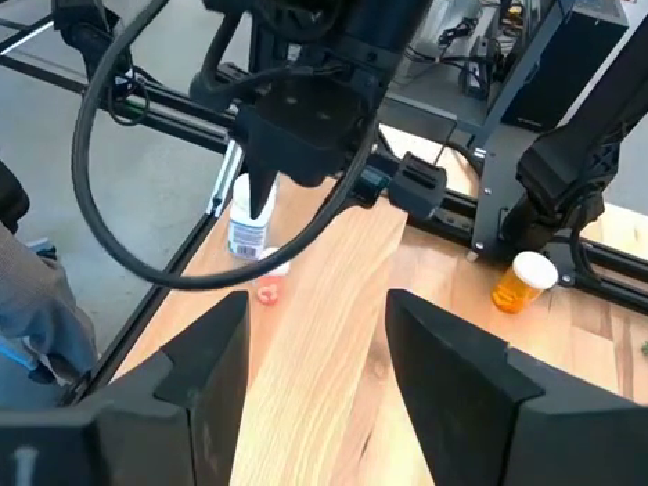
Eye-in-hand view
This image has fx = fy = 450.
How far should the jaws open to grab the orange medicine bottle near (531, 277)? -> 0.042m
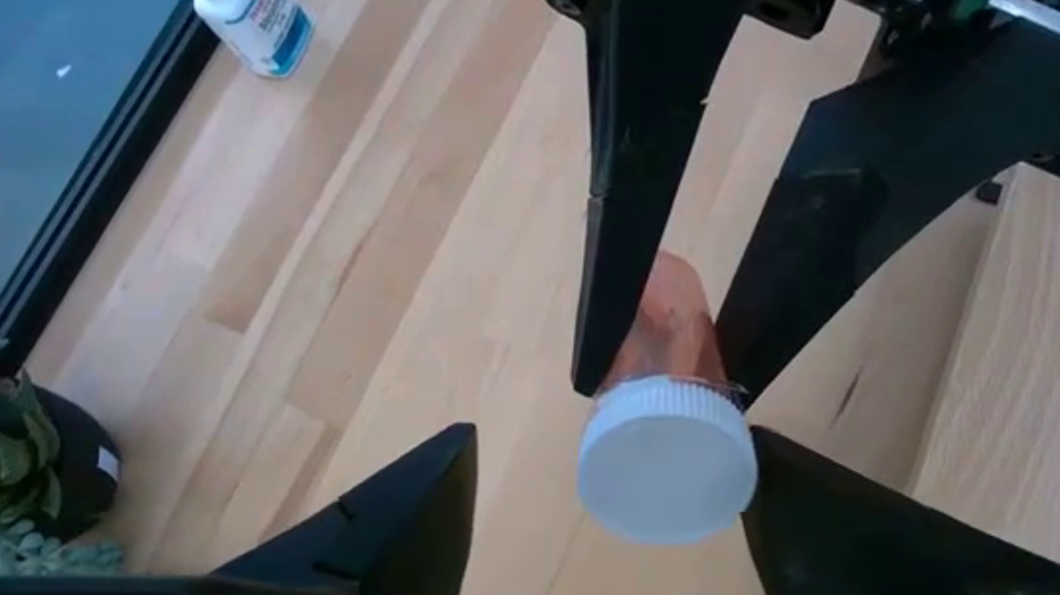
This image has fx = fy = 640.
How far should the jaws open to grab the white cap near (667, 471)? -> 0.025m
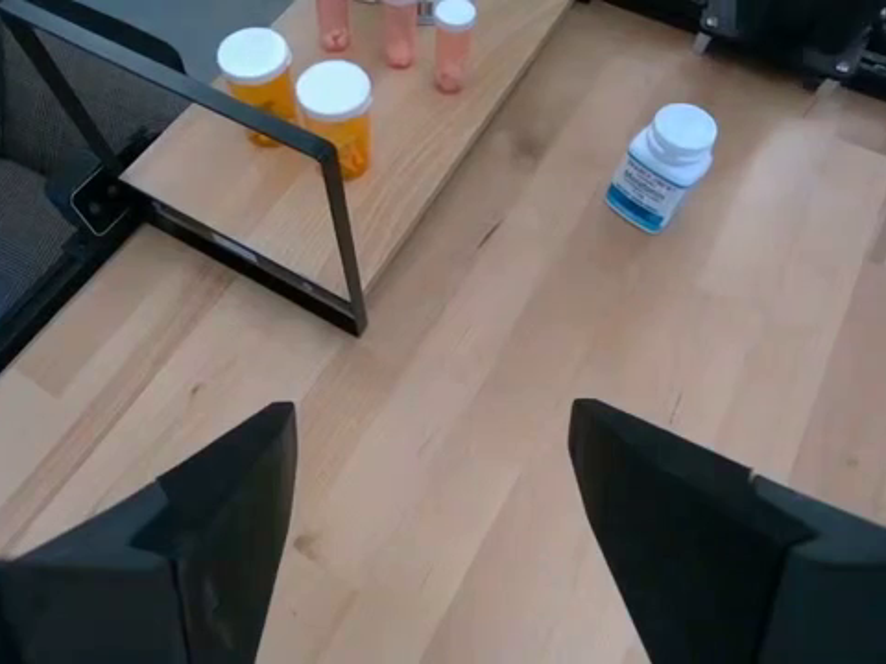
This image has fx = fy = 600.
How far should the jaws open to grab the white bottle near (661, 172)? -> 0.048m
